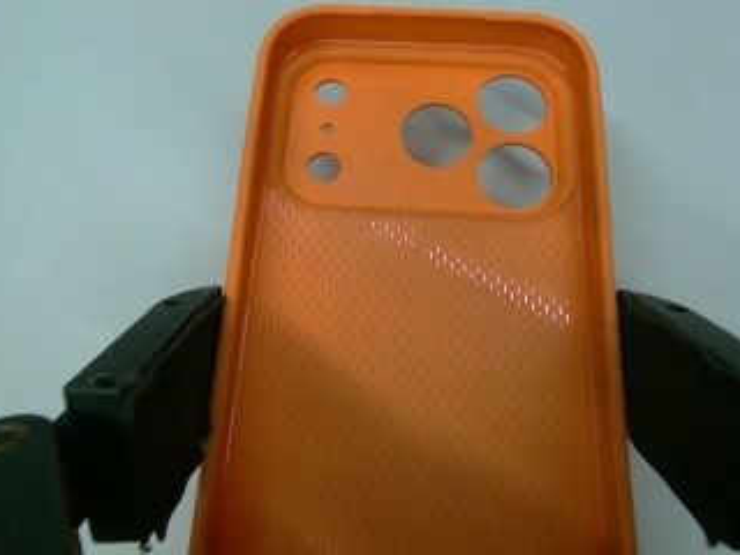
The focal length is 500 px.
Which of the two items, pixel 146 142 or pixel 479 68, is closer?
pixel 479 68

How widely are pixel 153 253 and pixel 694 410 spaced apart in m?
0.125

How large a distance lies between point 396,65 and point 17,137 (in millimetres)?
118

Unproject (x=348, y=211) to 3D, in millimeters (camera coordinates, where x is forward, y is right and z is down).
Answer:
(96, -4, -13)

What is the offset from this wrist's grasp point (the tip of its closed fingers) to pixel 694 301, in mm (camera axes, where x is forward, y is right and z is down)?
(15, 75, 0)

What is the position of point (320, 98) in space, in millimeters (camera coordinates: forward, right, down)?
(107, -11, -38)

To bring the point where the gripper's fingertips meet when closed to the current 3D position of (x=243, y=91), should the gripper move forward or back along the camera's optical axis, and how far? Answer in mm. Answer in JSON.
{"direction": "forward", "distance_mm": 37}

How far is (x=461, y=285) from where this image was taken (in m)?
0.092

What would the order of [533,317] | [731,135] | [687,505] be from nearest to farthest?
1. [687,505]
2. [533,317]
3. [731,135]

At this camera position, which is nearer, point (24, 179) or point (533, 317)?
point (533, 317)

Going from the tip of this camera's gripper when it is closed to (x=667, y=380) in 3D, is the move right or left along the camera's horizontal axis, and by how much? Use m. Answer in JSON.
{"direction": "right", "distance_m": 0.036}

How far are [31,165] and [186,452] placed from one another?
11.6cm

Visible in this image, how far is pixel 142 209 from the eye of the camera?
13.9 centimetres

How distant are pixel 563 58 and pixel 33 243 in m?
0.141

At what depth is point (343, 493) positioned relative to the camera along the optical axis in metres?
0.082

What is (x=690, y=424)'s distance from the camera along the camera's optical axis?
7.0 cm

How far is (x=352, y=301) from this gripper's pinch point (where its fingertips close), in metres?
0.024

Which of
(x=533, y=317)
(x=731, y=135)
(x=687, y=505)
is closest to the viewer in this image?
(x=687, y=505)

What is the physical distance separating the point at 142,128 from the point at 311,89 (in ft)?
0.231

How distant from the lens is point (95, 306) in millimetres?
131

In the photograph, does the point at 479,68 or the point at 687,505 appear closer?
the point at 687,505

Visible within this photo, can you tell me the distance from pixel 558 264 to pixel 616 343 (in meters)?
0.017

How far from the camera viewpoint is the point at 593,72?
96 millimetres

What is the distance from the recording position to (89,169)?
0.143 metres

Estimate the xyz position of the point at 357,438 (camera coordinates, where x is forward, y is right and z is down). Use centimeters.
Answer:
(8.4, -0.2, 2.7)

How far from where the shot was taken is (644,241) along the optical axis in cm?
13.2

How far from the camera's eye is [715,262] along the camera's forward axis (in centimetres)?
13.0
